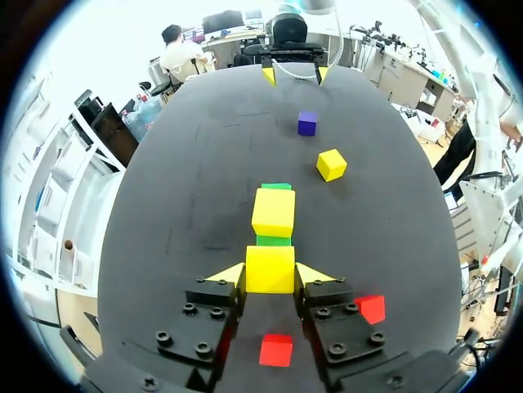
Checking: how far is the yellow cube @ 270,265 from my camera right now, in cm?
approximately 9.9 cm
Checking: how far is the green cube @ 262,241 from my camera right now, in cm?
approximately 14.0 cm
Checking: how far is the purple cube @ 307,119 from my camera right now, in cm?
approximately 26.3 cm
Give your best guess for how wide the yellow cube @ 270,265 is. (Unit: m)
approximately 0.029 m
